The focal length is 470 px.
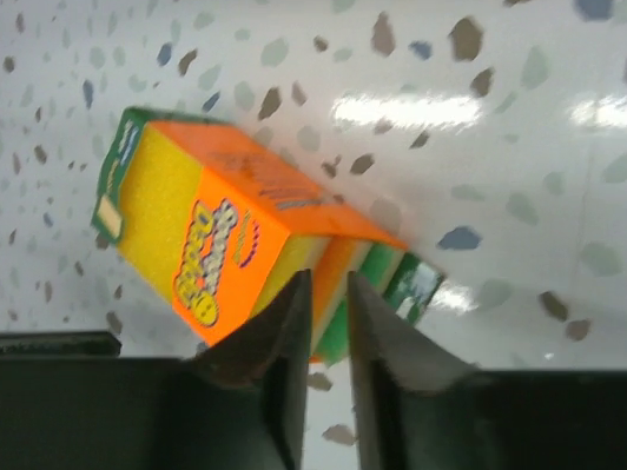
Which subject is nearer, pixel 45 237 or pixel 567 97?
pixel 567 97

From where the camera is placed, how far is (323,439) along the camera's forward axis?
0.261m

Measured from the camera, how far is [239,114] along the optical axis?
27.2cm

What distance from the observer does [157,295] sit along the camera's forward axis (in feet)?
1.076

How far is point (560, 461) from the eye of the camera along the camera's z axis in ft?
0.096

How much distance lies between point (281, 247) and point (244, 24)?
0.155 meters

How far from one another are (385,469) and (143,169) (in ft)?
0.630

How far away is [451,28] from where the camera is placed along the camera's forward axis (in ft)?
0.658

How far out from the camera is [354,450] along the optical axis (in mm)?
250

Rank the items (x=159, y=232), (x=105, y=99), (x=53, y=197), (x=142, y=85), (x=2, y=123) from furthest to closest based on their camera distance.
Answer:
1. (x=2, y=123)
2. (x=53, y=197)
3. (x=105, y=99)
4. (x=142, y=85)
5. (x=159, y=232)

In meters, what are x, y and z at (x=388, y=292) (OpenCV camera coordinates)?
(0.037, 0.029, 0.230)

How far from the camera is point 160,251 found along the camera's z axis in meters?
0.219

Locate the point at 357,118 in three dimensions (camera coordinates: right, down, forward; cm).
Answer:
(2.2, -5.8, 23.0)

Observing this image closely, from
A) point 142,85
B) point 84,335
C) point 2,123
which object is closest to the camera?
point 84,335

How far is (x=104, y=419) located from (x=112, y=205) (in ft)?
0.724

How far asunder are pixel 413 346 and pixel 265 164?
166 mm

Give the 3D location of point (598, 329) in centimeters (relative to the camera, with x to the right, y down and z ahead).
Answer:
(11.4, 3.8, 18.0)

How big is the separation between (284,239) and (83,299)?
273mm

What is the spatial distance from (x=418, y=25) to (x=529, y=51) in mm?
51

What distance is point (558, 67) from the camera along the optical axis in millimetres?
179

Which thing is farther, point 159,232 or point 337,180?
point 337,180

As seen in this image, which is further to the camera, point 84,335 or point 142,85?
point 142,85

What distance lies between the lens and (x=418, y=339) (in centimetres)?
9.0
